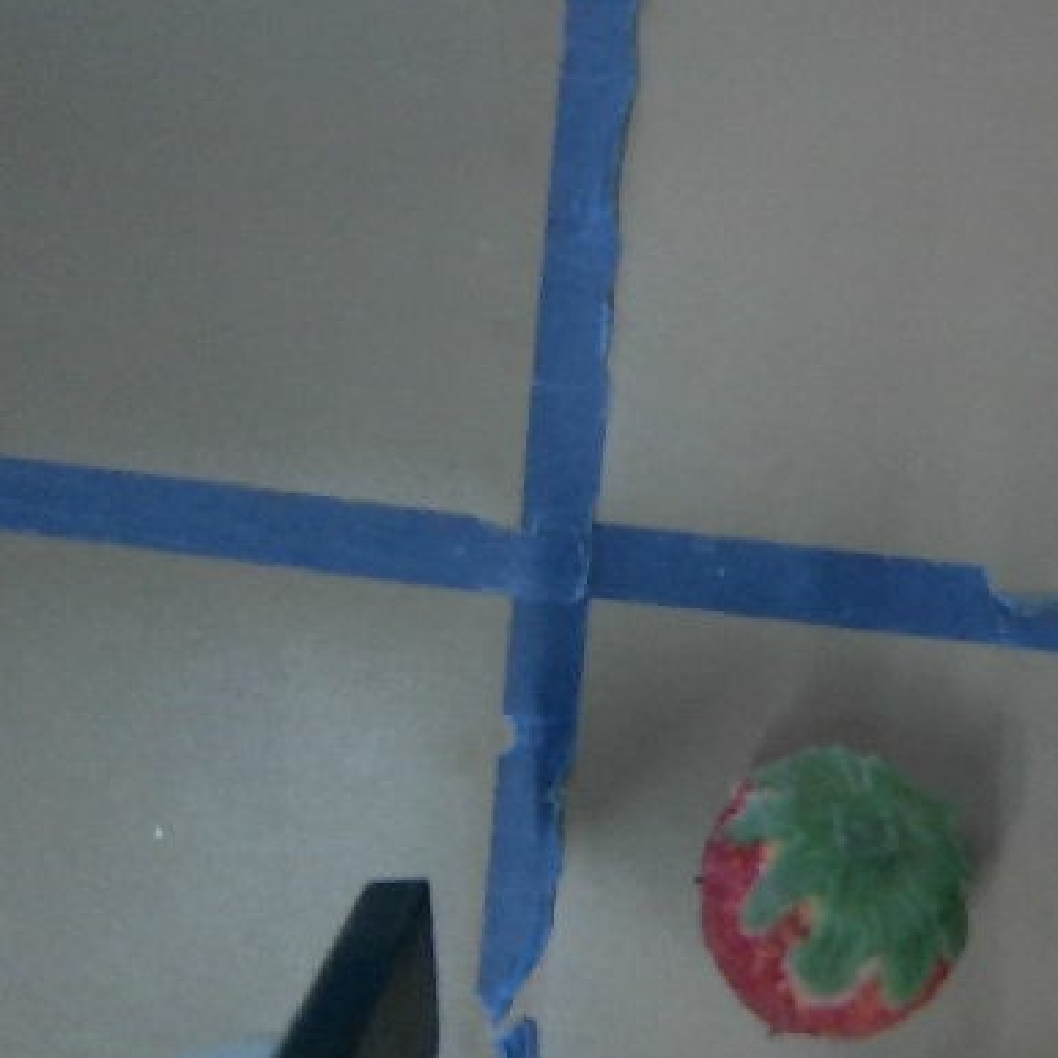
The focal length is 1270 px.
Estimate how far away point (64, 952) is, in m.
0.174
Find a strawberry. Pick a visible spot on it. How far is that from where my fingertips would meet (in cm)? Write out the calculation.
Where the fingertips would meet: at (780, 915), depth ≈ 16.0 cm
Strawberry: at (834, 864), depth ≈ 14.0 cm
Ahead = object depth − fingertip depth = 14.0 − 16.0 = -2.0 cm
Right of the fingertips ≈ 0.4 cm
Down from the fingertips ≈ -1.3 cm
Distance = √(ahead² + right² + down²) = √((-2.0)² + 0.4² + (-1.3)²) = 2.4 cm
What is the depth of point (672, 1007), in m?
0.168
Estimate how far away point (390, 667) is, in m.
0.166
